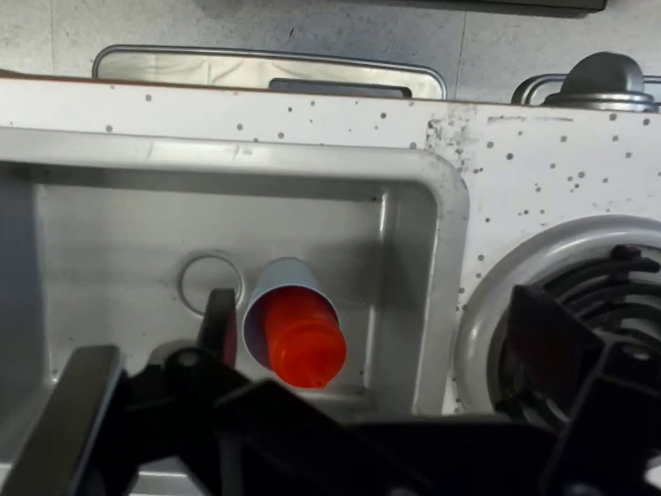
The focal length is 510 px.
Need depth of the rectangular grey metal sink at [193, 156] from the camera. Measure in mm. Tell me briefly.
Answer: The rectangular grey metal sink at [193, 156] appears at a camera distance of 224 mm.
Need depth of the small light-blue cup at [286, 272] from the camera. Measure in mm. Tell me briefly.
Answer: The small light-blue cup at [286, 272] appears at a camera distance of 271 mm.
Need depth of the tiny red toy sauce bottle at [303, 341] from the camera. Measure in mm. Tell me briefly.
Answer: The tiny red toy sauce bottle at [303, 341] appears at a camera distance of 221 mm.
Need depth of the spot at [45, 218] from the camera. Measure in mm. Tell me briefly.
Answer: The spot at [45, 218] appears at a camera distance of 294 mm.
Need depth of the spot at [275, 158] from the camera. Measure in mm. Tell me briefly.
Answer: The spot at [275, 158] appears at a camera distance of 227 mm.
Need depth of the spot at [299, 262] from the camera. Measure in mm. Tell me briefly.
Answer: The spot at [299, 262] appears at a camera distance of 301 mm.
